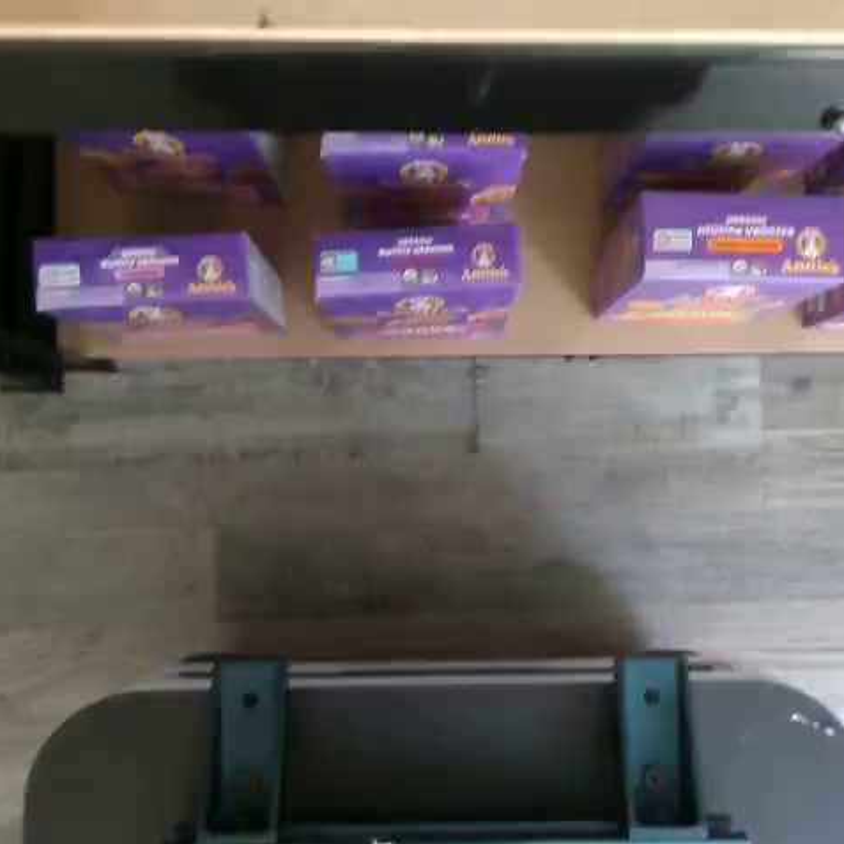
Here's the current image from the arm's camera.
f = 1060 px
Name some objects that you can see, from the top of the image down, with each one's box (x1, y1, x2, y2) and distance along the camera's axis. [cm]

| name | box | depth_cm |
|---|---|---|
| purple snack box | [73, 129, 285, 207] | 80.3 |
| purple snack box | [602, 131, 844, 209] | 78.9 |
| purple snack box | [320, 133, 527, 226] | 76.1 |
| purple snack box | [315, 225, 520, 338] | 70.5 |
| purple snack box | [34, 232, 285, 331] | 69.9 |

